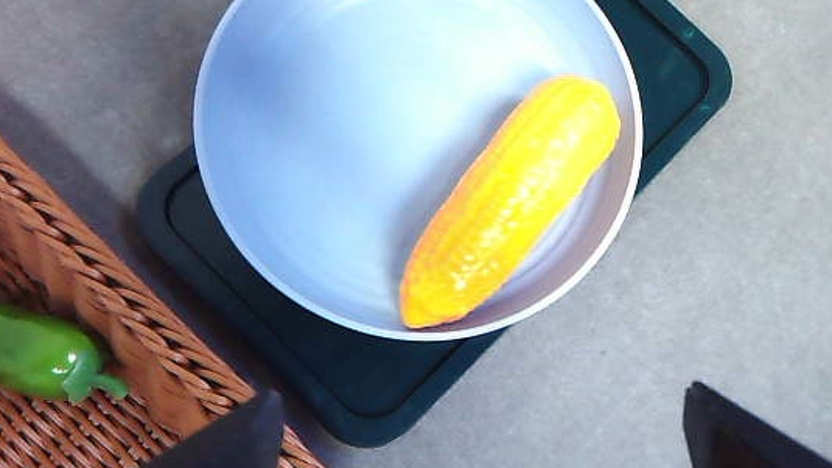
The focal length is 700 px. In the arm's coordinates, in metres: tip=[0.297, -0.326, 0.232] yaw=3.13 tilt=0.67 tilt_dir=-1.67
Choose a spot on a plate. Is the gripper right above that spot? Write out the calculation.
Plate: pixel (336, 97)
Spot straight below the gripper: (460, 440)
Gap right in the image ≈ -0.061 m
Gap up in the image ≈ 0.161 m
Image right, in the arm's axes = (cos(yaw), sin(yaw)) = (cos(3.13), sin(3.13)) = (-1.000, 0.012)
Image up, in the arm's axes = (-sin(yaw), cos(yaw)) = (-0.012, -1.000)
Move = gap right * image right + gap up * image up = -0.061 * (-1.000, 0.012) + 0.161 * (-0.012, -1.000) = (0.059, -0.162) m
Target = tip + move = (0.297, -0.326) + (0.059, -0.162) = (0.356, -0.488) m
Distance to move = sqrt(0.059^2 + (-0.162)^2) = 0.172 m
Lined up (within 0.02 m)? 0.172 >= 0.02, so no
